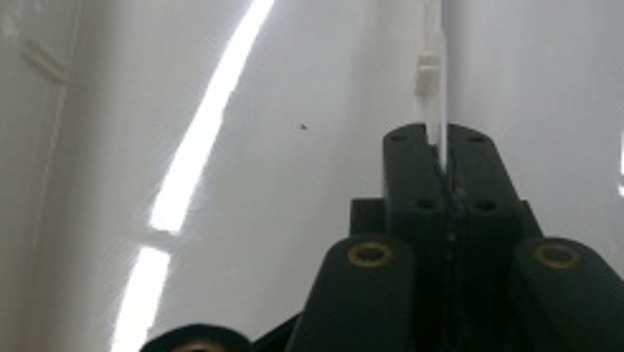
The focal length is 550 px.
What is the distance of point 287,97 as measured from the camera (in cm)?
19.0

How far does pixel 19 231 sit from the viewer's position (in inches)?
7.10

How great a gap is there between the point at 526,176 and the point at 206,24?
0.401 feet

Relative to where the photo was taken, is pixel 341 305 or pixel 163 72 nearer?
pixel 341 305

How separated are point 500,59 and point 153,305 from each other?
140mm

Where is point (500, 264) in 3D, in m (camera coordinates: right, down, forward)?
(0.030, 0.014, 0.085)

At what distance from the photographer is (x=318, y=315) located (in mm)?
68

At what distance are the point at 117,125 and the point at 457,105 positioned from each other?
11.4cm

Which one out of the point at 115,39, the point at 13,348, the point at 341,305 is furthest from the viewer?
the point at 115,39

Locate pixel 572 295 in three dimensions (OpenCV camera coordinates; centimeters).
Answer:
(3.4, 1.6, 6.7)

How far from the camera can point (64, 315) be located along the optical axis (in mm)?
181

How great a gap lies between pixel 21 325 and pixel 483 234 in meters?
0.15

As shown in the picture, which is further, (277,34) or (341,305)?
(277,34)

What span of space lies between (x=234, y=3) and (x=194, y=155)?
0.06m

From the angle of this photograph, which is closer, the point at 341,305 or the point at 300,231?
the point at 341,305

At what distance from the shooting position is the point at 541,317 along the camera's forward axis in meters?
0.07

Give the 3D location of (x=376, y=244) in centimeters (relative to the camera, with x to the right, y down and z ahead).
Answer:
(1.0, 1.0, 8.2)

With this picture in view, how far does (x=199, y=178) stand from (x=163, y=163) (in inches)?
0.51

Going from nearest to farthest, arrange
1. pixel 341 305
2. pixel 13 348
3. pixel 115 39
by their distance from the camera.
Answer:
pixel 341 305 → pixel 13 348 → pixel 115 39

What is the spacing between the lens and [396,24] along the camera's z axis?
0.626 ft

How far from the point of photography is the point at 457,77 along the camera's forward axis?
0.19 meters

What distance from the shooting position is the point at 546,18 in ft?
0.62

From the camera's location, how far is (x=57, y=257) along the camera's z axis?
0.608 feet
